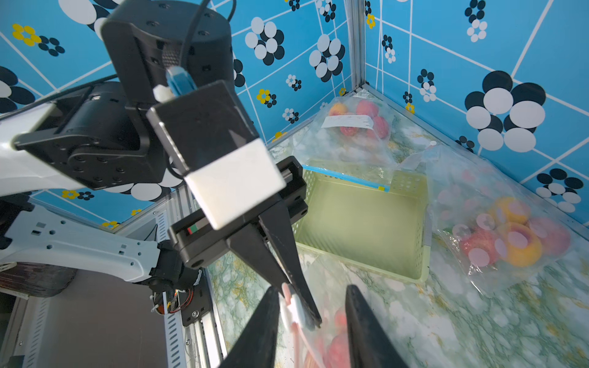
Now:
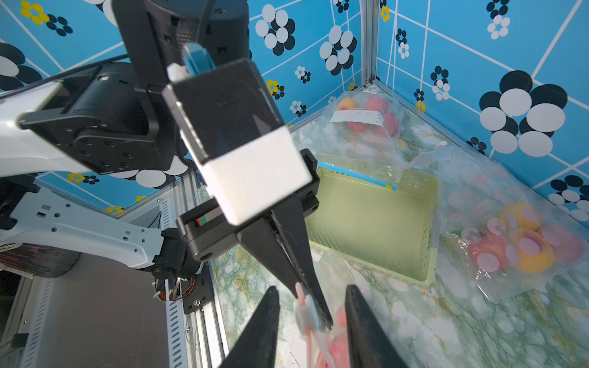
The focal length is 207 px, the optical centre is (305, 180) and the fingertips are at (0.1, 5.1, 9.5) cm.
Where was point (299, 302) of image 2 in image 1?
[286, 301]
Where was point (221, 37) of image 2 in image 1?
[205, 57]
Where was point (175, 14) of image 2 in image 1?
[160, 38]
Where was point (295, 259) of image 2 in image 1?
[283, 262]
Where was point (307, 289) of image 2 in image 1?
[295, 289]
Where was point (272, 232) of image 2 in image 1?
[260, 237]
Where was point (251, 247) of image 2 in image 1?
[239, 252]
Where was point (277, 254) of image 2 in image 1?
[265, 258]
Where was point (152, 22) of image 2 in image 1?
[139, 46]
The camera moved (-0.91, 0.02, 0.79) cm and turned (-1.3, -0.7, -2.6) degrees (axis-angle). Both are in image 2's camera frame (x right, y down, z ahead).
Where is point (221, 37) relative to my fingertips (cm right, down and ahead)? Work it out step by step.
Match in image 1: (205, 57)
Lens distortion: small, but non-square pixels can throw off triangulation
Depth ≈ 12.6 cm
Right of the camera ≈ -5.2 cm
Down from the camera ≈ -8.1 cm
Offset = (right, down, depth) - fingertips = (-5.2, -8.1, 12.6) - (0.1, 5.1, 9.5) = (-5.3, -13.2, 3.1) cm
Would closing now pinch that exact spot? no
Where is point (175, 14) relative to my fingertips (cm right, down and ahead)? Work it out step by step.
Match in image 1: (160, 38)
Lens distortion: small
Corrected for the turn = (160, 38) rotated by (1.3, 0.7, 2.6) degrees = (168, 26)
Shift in y = 26 - 14 = 12 px
Pixels from centre = 26 - 180 = -154 px
Depth = (focal length * move down - pixels from centre * move ahead) / shift = (207 * 0.02 - (-154) * 0.79) / 12 = (4.14 - (-121.66)) / 12 = 125.8 / 12 = 10.5 cm
Right of the camera ≈ -6.7 cm
Down from the camera ≈ -7.9 cm
Offset = (right, down, depth) - fingertips = (-6.7, -7.9, 10.5) - (0.1, 5.1, 9.5) = (-6.8, -13.0, 1.0) cm
Would closing now pinch that exact spot? no
